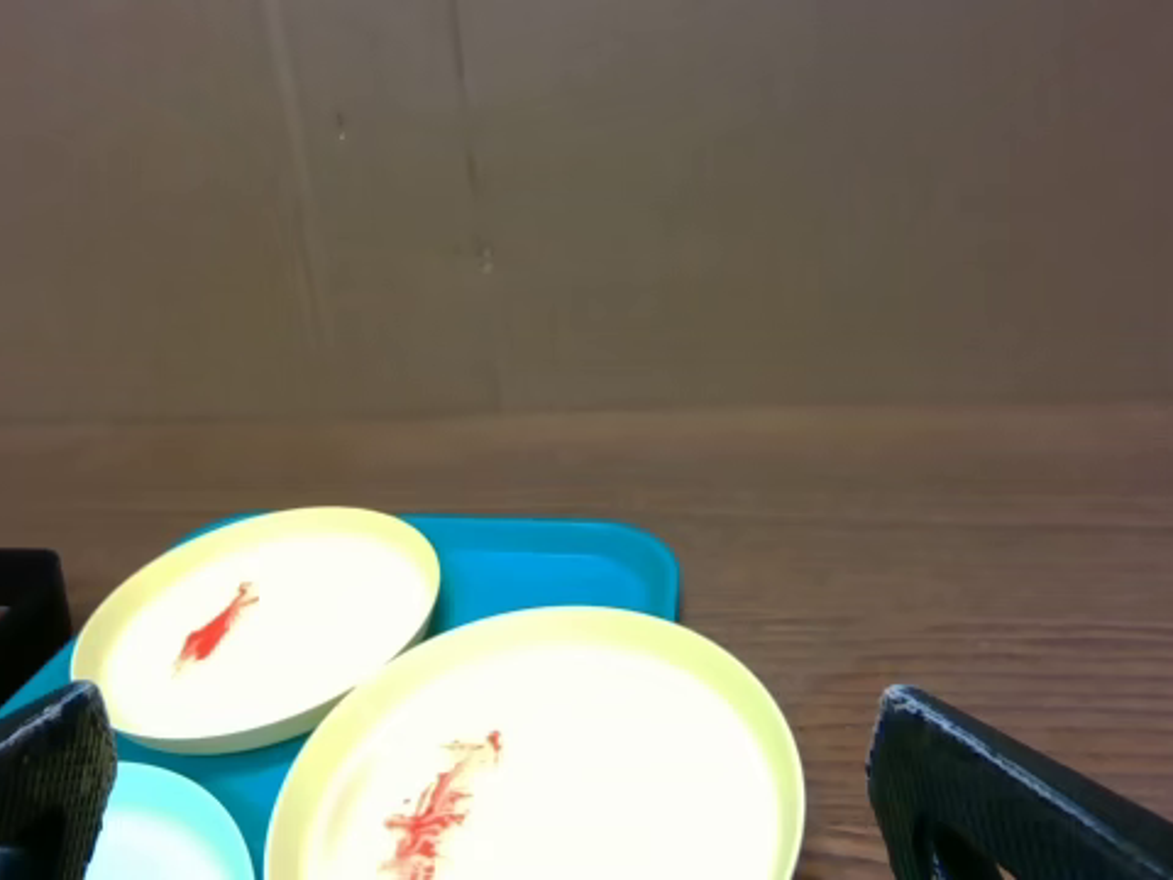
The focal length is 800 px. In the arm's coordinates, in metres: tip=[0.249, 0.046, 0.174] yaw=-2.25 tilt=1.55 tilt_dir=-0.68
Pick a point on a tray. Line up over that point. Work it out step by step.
Tray: pixel (519, 563)
Where the gripper would land: below the image
Error right in the image ~ -0.004 m
Error up in the image ~ 0.293 m
Image right, in the arm's axes = (cos(yaw), sin(yaw)) = (cos(-2.25), sin(-2.25)) = (-0.628, -0.778)
Image up, in the arm's axes = (-sin(yaw), cos(yaw)) = (0.778, -0.628)
Move = error right * image right + error up * image up = -0.004 * (-0.628, -0.778) + 0.293 * (0.778, -0.628) = (0.230, -0.181) m
Target = tip + move = (0.249, 0.046) + (0.230, -0.181) = (0.479, -0.135) m
Length of the move = sqrt(0.230**2 + (-0.181)**2) = 0.293 m
Already lined up (within 0.02 m)? 0.293 >= 0.02, so no
